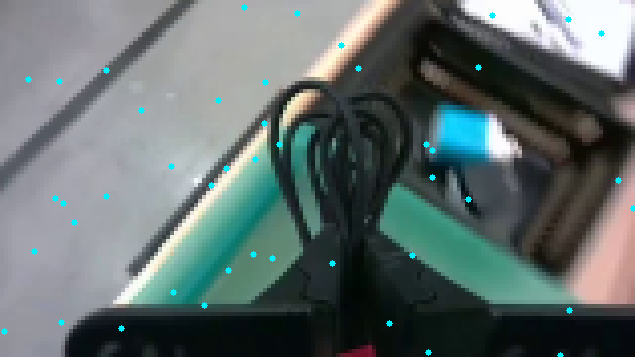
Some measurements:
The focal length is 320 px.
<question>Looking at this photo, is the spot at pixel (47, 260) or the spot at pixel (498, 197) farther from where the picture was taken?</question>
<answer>The spot at pixel (47, 260)</answer>
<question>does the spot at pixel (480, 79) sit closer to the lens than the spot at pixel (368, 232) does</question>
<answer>Nope</answer>
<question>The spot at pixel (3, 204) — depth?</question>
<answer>110.8 centimeters</answer>
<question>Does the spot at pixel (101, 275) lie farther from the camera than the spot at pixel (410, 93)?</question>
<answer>Yep</answer>
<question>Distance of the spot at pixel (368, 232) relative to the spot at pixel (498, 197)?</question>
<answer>18.2 centimeters</answer>
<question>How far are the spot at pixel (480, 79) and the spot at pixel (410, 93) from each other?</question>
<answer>5.3 centimeters</answer>
